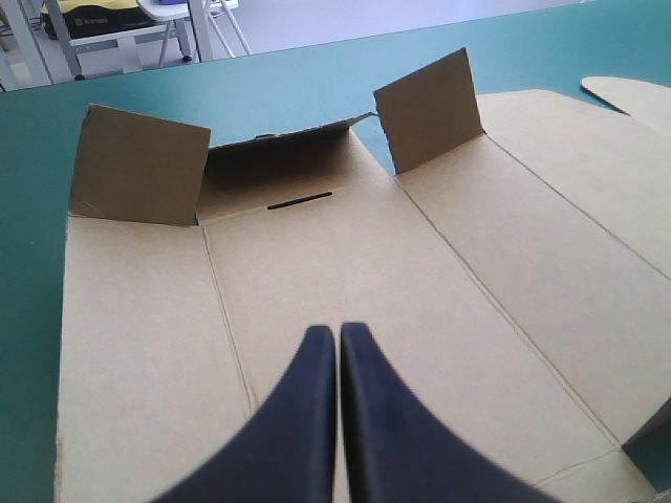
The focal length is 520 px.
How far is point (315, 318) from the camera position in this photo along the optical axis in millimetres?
360

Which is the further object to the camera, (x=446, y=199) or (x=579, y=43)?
(x=579, y=43)

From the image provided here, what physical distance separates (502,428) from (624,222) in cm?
22.4

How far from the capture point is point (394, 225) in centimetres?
43.4

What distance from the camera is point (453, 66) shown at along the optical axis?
455 mm

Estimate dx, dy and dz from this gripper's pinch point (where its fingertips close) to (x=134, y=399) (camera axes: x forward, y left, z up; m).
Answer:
(0.176, 0.113, -0.067)

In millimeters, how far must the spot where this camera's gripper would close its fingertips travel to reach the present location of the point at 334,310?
246

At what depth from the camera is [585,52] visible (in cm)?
68.8

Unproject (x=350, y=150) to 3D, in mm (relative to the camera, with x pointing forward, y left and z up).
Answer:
(529, -20, 77)

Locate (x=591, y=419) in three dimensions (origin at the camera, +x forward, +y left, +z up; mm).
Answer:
(297, -147, -110)

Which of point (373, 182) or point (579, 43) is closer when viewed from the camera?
point (373, 182)

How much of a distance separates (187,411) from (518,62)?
0.59m

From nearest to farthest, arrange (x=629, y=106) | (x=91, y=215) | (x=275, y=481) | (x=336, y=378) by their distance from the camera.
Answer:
1. (x=275, y=481)
2. (x=336, y=378)
3. (x=91, y=215)
4. (x=629, y=106)

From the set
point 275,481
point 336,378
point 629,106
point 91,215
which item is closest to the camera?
point 275,481

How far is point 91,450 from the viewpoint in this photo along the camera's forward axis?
271mm

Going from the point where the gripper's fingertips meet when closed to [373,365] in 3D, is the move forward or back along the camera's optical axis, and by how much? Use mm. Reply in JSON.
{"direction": "back", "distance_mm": 25}

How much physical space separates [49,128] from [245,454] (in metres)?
0.61

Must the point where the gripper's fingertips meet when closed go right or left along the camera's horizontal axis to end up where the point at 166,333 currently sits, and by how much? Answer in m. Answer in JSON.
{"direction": "left", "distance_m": 0.109}

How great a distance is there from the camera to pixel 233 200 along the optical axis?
1.537 feet

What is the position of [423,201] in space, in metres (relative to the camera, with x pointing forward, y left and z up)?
(0.459, -0.081, 0.021)

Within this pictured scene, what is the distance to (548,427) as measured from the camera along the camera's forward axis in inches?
11.59

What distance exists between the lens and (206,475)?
2.55 inches

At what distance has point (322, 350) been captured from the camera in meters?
0.10

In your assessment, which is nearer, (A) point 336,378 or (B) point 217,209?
(A) point 336,378

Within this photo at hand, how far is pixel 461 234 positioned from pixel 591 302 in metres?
0.11

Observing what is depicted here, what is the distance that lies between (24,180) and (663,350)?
1.797 feet

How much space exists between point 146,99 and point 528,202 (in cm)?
45.9
